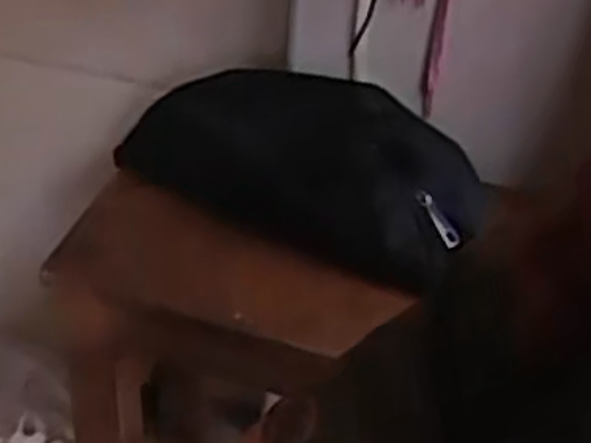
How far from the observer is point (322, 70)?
2.545ft

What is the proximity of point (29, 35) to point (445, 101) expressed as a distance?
0.459 metres

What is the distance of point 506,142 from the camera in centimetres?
75.6

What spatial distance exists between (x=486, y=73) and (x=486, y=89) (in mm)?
12

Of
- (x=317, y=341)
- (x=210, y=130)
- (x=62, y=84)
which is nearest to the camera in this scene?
(x=317, y=341)

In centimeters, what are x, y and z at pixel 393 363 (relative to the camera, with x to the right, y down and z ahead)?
(3.2, 4.7, 33.2)

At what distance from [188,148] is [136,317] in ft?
0.420

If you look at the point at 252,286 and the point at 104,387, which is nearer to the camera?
the point at 252,286

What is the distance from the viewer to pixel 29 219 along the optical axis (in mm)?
1173

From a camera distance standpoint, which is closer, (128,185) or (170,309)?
(170,309)

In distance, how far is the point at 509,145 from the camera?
2.483 feet

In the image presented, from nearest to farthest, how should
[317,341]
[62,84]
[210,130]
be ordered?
[317,341]
[210,130]
[62,84]

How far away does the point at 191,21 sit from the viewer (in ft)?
3.331

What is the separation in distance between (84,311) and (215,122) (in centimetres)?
16.5

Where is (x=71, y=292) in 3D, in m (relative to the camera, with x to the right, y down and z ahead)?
(-0.150, 0.047, 0.672)

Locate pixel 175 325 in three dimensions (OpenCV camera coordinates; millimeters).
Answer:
(-79, 68, 661)

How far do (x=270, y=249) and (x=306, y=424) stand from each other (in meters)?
0.327

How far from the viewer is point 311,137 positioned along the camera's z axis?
2.381 feet

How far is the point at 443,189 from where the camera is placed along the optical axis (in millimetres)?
668

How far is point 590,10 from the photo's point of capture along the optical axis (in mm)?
710

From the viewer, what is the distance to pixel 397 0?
72.8cm

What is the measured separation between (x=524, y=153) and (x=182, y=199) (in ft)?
0.841
